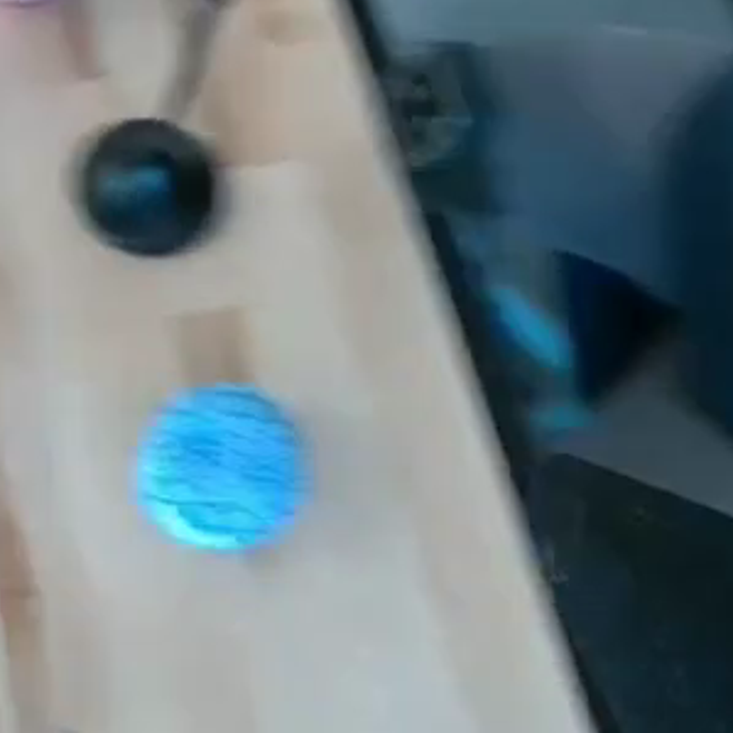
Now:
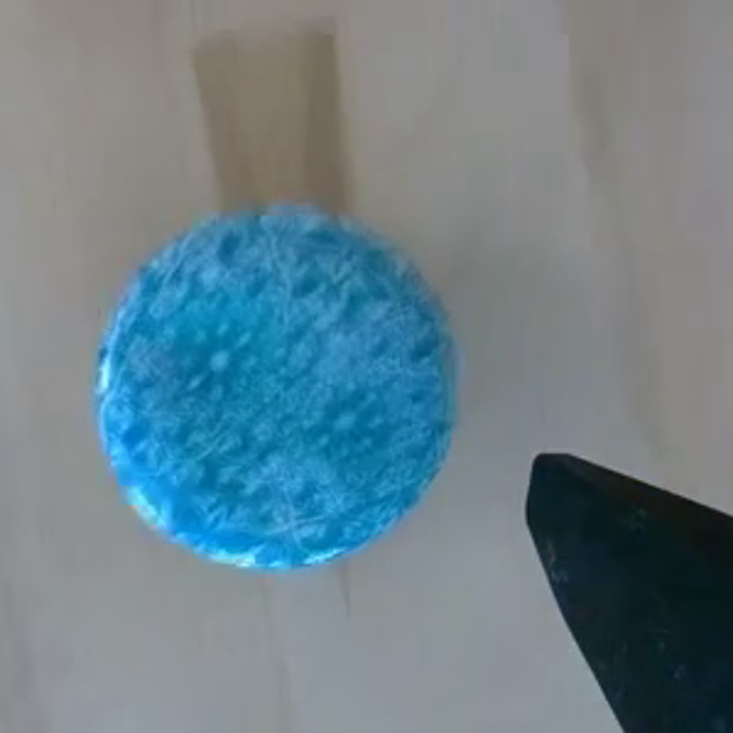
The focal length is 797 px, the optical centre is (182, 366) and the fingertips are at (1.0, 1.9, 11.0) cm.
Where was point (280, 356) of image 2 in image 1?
[230, 445]
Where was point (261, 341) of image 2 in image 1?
[220, 438]
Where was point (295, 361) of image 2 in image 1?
[237, 448]
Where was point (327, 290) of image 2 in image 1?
[247, 416]
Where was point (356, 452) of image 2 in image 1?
[267, 487]
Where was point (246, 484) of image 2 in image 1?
[219, 503]
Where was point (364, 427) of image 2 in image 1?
[269, 476]
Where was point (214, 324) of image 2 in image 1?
[196, 431]
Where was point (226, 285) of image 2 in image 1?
[200, 414]
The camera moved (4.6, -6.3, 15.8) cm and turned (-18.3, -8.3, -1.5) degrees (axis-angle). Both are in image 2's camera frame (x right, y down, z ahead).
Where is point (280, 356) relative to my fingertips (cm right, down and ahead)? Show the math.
In image 1: (230, 445)
Lens distortion: small
Corrected for the turn = (230, 445) rotated by (18.3, 8.3, 1.5) degrees = (352, 189)
Disparity in y = 189 - 356 = -167 px
Pixels from centre = 189 - 366 = -177 px
Depth = (focal length × move down - pixels from centre × move ahead) / disparity = (797 × (-6.3) - (-177) × 15.8) / (-167) = (-5021.1 - (-2796.6)) / (-167) = -2224.5 / (-167) = 13.3 cm
Right of the camera = (x - centre x) × depth / focal length = (280 - 182) × 13.3 / 797 = 1.6 cm
Down from the camera = (y - centre y) × depth / focal length = (356 - 366) × 13.3 / 797 = -0.2 cm
From the fingertips = (right, down, depth) - fingertips = (1.6, -0.2, 13.3) - (1.0, 1.9, 11.0) = (0.6, -2.1, 2.3) cm
Between the fingers? no
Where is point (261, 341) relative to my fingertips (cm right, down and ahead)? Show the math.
In image 1: (220, 438)
Lens distortion: small
Corrected for the turn = (220, 438) rotated by (18.3, 8.3, 1.5) degrees = (342, 181)
Disparity in y = 181 - 341 = -160 px
Pixels from centre = 181 - 366 = -185 px
Depth = (focal length × move down - pixels from centre × move ahead) / disparity = (797 × (-6.3) - (-185) × 15.8) / (-160) = (-5021.1 - (-2923)) / (-160) = -2098.1 / (-160) = 13.1 cm
Right of the camera = (x - centre x) × depth / focal length = (261 - 182) × 13.1 / 797 = 1.3 cm
Down from the camera = (y - centre y) × depth / focal length = (341 - 366) × 13.1 / 797 = -0.4 cm
From the fingertips = (right, down, depth) - fingertips = (1.3, -0.4, 13.1) - (1.0, 1.9, 11.0) = (0.3, -2.3, 2.1) cm
Between the fingers? no
